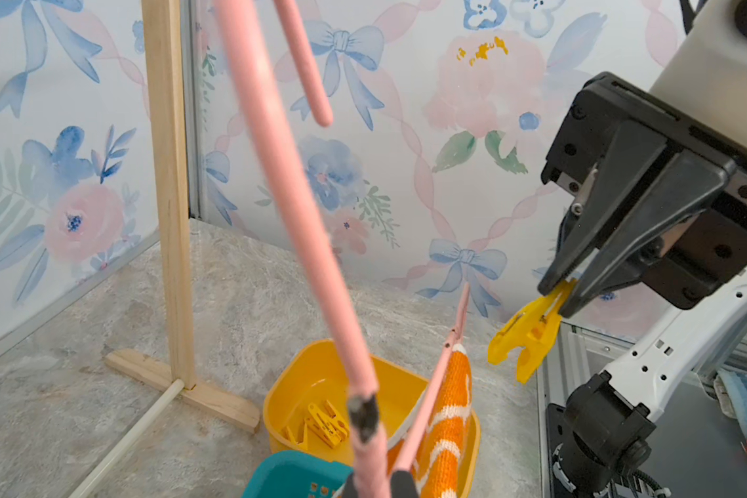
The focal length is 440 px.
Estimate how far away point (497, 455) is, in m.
0.582
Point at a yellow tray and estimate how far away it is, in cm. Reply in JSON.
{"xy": [313, 381], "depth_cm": 59.3}
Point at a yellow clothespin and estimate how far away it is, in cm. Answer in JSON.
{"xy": [326, 422], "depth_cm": 55.1}
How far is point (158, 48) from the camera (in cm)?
35.8
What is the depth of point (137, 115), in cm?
73.4
